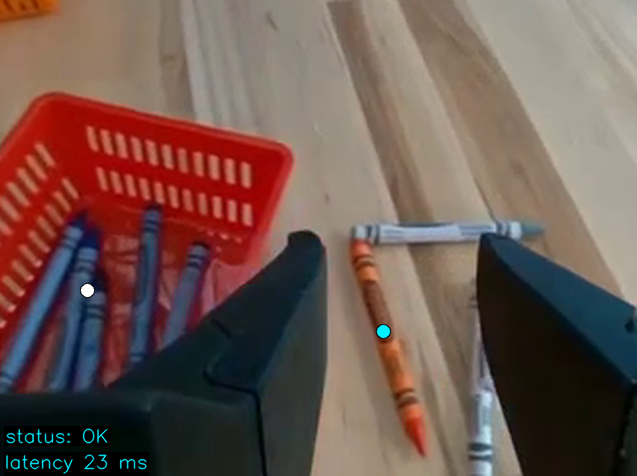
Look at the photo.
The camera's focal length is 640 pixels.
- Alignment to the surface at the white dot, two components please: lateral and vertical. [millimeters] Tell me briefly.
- Approximately 122 mm left and 92 mm down.
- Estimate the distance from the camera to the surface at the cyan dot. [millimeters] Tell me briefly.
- I'd say 264 mm.
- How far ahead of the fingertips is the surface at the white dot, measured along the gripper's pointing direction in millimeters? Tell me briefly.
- 132 mm ahead.
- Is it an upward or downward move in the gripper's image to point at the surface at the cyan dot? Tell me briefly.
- Down in the wrist-cam view.
